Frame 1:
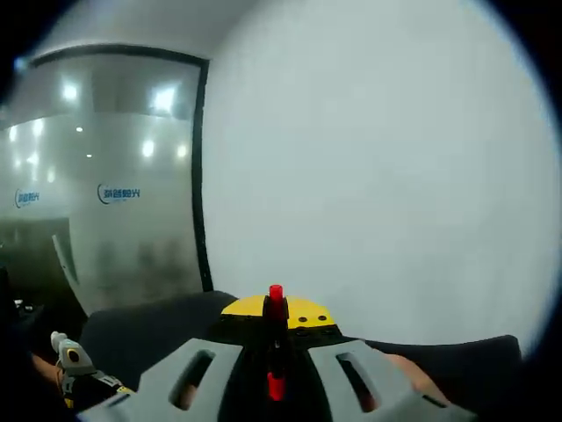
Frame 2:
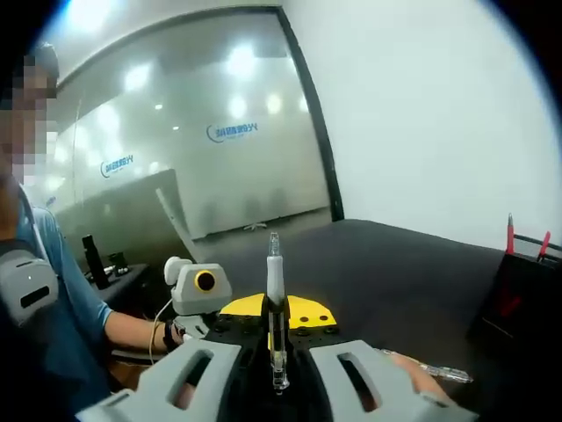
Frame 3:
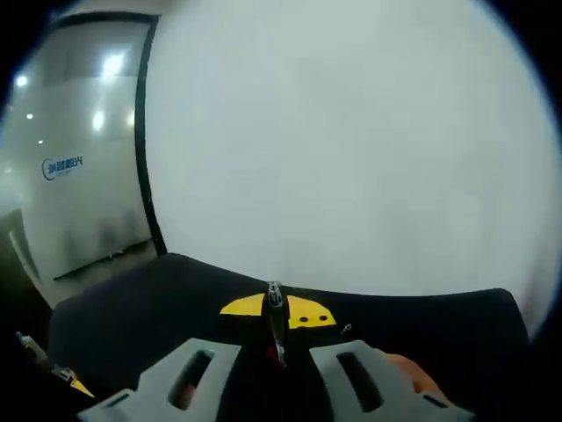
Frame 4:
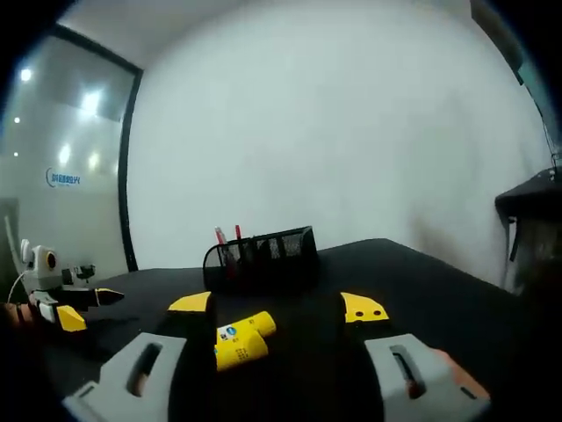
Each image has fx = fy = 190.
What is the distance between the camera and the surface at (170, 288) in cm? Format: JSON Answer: {"value_cm": 41.0}
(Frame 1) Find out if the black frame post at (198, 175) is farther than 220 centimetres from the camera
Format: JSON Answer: {"value": false}
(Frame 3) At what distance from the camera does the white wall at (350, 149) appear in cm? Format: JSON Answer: {"value_cm": 27.6}
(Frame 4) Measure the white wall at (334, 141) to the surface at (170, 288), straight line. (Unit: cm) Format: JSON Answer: {"value_cm": 68.0}
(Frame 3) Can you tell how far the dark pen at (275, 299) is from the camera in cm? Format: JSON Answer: {"value_cm": 10.8}
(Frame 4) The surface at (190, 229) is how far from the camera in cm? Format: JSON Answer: {"value_cm": 72.0}
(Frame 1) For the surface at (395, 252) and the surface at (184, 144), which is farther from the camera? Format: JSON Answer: {"value": "surface at (184, 144)"}
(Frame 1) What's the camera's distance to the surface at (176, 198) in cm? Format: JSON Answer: {"value_cm": 86.7}
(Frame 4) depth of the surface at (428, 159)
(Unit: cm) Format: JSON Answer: {"value_cm": 49.4}
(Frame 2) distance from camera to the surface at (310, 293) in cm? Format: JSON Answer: {"value_cm": 34.5}
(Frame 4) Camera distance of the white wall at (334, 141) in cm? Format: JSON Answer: {"value_cm": 58.8}
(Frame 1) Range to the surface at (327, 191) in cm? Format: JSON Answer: {"value_cm": 42.7}
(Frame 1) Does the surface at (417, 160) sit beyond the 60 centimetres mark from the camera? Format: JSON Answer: {"value": false}
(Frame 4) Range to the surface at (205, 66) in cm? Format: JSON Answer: {"value_cm": 73.1}
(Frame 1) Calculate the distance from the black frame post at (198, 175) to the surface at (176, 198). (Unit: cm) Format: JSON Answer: {"value_cm": 17.3}
